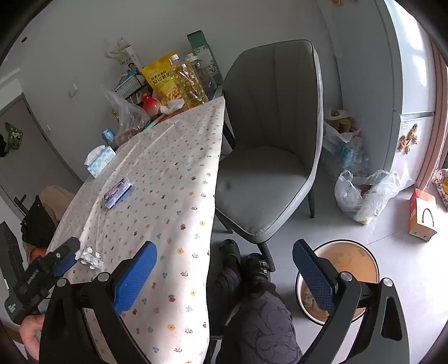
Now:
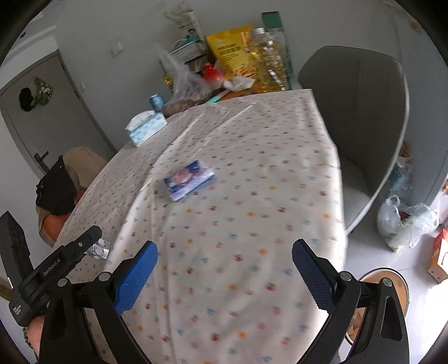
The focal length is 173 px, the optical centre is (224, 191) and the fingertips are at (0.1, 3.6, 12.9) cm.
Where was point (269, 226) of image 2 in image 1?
[154, 209]
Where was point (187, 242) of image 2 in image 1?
[113, 232]
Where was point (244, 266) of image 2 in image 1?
[137, 237]
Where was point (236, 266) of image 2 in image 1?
[133, 239]
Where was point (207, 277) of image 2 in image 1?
[119, 249]
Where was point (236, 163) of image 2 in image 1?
[147, 174]
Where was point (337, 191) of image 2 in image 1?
[210, 174]
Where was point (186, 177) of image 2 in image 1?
[114, 190]
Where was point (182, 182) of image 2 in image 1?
[112, 194]
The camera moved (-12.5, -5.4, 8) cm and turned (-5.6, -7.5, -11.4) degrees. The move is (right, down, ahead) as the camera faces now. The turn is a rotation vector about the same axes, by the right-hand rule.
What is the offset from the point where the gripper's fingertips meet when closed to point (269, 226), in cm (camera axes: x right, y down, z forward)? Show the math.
Match in image 1: (154, 209)
Lens distortion: too large to triangulate
Estimated depth ≈ 18.4 cm
Right of the camera ≈ 5.0 cm
Down from the camera ≈ 3.8 cm
Offset = (right, down, depth) - fingertips = (5.0, 3.8, 18.4) - (0.1, 3.6, 12.9) = (4.9, 0.2, 5.5) cm
Would closing now pinch that exact spot? no
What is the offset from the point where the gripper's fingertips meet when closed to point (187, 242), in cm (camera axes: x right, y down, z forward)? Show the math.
Match in image 1: (113, 232)
Lens distortion: large, but it mostly cancels out here
Without the rotation = (113, 232) rotated by (5.6, 7.5, 11.4) degrees = (140, 194)
Disparity in y = 194 - 242 = -48 px
Pixels from centre = 194 - 191 = 3 px
Depth = (focal length * move down - pixels from centre * move ahead) / disparity = (173 * (-5.4) - 3 * 8) / (-48) = (-934.2 - 24) / (-48) = -958.2 / (-48) = 20.0 cm
Right of the camera ≈ -4.5 cm
Down from the camera ≈ 6.2 cm
Offset = (right, down, depth) - fingertips = (-4.5, 6.2, 20.0) - (0.1, 3.6, 12.9) = (-4.6, 2.6, 7.1) cm
Would closing now pinch that exact spot? no
